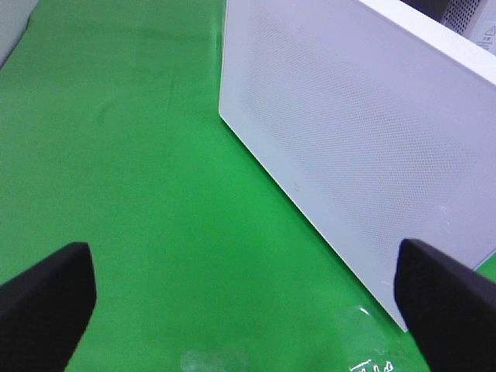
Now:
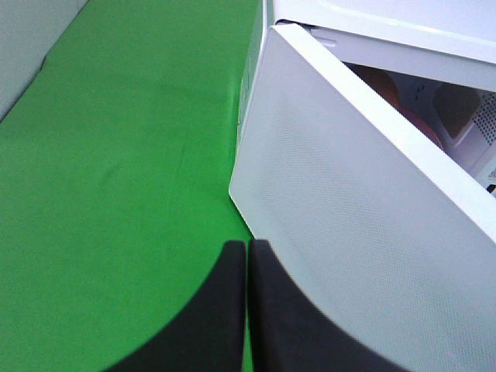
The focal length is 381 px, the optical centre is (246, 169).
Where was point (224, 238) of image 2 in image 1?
[219, 153]
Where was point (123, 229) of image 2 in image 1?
[124, 153]
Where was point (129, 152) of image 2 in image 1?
[121, 90]
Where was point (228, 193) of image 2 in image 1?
[218, 114]
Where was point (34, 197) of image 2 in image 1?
[37, 133]
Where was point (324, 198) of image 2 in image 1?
[301, 76]
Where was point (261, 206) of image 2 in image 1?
[249, 113]
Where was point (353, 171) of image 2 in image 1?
[322, 36]
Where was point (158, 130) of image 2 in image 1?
[146, 69]
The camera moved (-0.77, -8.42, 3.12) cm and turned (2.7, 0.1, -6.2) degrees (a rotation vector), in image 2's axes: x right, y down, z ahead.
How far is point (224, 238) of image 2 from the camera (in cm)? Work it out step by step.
Match in image 1: (219, 153)
Lens distortion: small
Corrected for the turn = (219, 153) rotated by (-2.7, -0.1, 6.2) degrees = (219, 168)
Shift in y = 168 - 238 = -70 px
Pixels from centre = 168 - 169 = -1 px
Depth = (focal length * move down - pixels from centre * move ahead) / shift = (381 * (-8.42) - (-1) * 3.12) / (-70) = (-3208.02 - (-3.12)) / (-70) = -3204.9 / (-70) = 45.8 cm
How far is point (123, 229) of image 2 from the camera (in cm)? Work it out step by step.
Match in image 1: (124, 153)
Lens distortion: small
Corrected for the turn = (124, 153) rotated by (-2.7, -0.1, 6.2) degrees = (125, 158)
Shift in y = 158 - 229 = -71 px
Pixels from centre = 158 - 169 = -11 px
Depth = (focal length * move down - pixels from centre * move ahead) / shift = (381 * (-8.42) - (-11) * 3.12) / (-71) = (-3208.02 - (-34.32)) / (-71) = -3173.7 / (-71) = 44.7 cm
